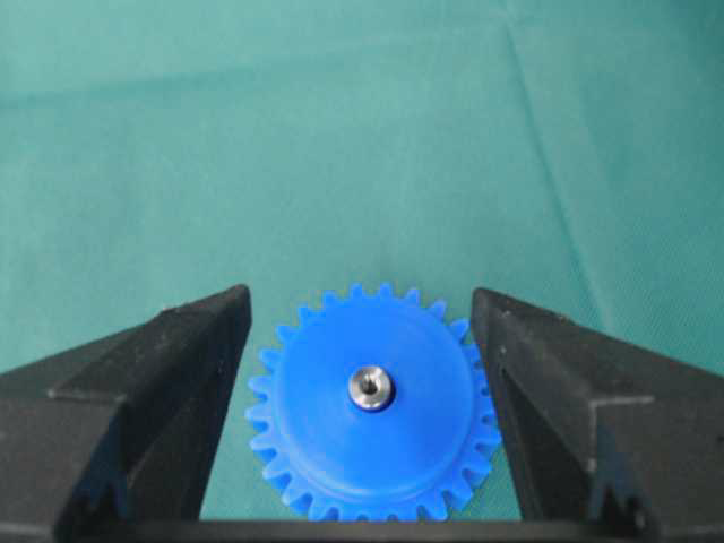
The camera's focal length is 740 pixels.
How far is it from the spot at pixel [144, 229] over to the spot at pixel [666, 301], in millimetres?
Around 196mm.

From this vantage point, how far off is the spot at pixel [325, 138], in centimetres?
Around 29.7cm.

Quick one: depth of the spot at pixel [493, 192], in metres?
Around 0.284m.

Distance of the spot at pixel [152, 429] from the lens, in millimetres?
Around 102mm.

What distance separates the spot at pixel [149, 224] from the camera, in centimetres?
Around 28.5cm.

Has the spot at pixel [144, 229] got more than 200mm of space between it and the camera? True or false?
True.

